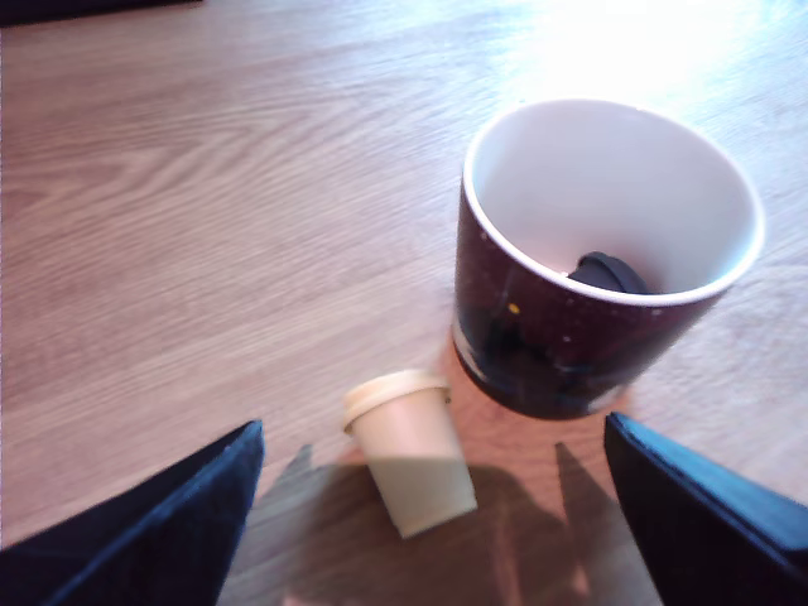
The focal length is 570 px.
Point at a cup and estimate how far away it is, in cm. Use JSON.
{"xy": [571, 177], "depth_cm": 19.7}
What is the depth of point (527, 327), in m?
0.158
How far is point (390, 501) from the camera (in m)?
0.165
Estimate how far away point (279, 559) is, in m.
0.170
